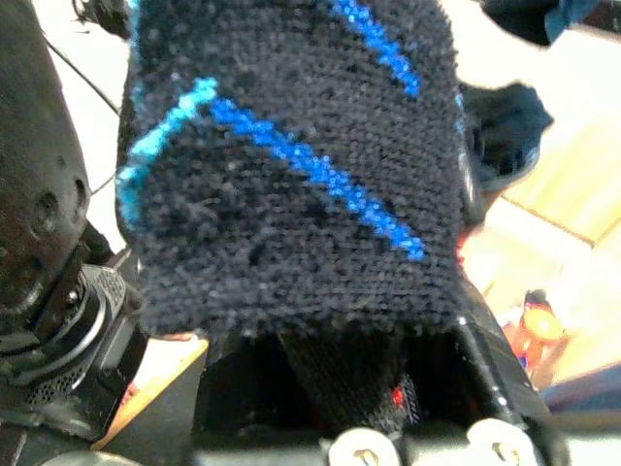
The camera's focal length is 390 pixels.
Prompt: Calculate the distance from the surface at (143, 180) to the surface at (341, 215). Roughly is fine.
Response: 3 cm

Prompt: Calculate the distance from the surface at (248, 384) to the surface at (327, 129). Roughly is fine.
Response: 4 cm

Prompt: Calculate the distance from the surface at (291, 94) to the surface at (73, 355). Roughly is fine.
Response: 22 cm

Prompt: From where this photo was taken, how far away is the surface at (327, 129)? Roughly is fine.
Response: 5 cm

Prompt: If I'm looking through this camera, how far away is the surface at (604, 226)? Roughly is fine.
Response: 119 cm

